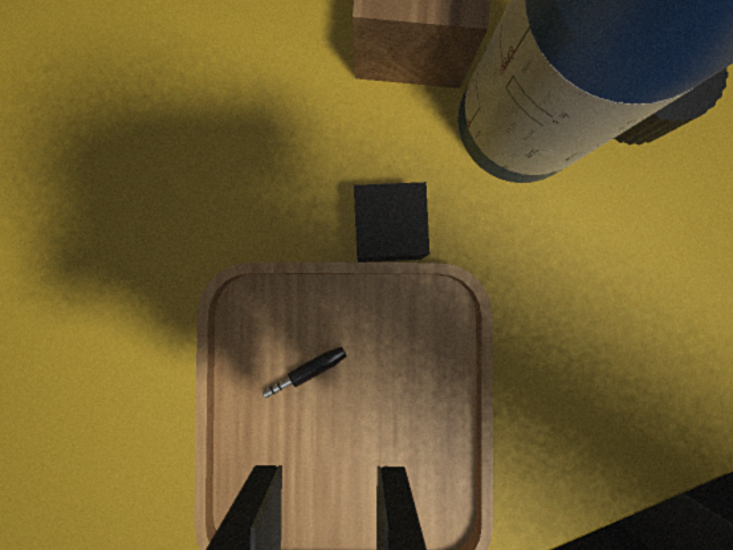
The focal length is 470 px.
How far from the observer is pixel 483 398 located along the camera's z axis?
0.648 feet

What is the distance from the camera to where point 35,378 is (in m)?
0.210

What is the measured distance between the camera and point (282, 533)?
0.204 metres

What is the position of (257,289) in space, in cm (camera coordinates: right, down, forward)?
(-4.8, 0.6, 20.9)

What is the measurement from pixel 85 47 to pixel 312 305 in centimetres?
15.8

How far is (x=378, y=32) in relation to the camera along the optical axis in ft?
0.578

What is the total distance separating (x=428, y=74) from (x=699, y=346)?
171 mm

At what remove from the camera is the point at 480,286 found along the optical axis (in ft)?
0.654

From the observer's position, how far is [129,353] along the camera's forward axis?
210mm

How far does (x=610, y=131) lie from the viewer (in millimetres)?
147

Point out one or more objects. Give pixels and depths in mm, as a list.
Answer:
- block [391,221]: 184 mm
- tray [349,410]: 207 mm
- cube [419,20]: 168 mm
- bottle [606,55]: 110 mm
- plug [308,370]: 200 mm

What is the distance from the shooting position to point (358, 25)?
6.81 inches

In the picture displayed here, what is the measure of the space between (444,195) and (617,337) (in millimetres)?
100

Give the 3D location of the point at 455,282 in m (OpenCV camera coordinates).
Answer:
(0.040, 0.004, 0.209)

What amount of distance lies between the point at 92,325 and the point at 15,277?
41 mm
